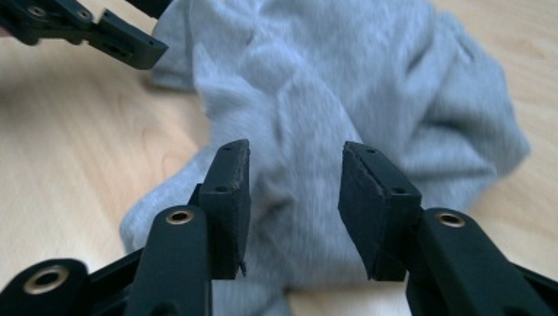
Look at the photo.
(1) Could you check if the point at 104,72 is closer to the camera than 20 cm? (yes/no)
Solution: no
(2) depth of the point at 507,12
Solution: about 30.8 cm
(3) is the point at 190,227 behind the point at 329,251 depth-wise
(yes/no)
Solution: no
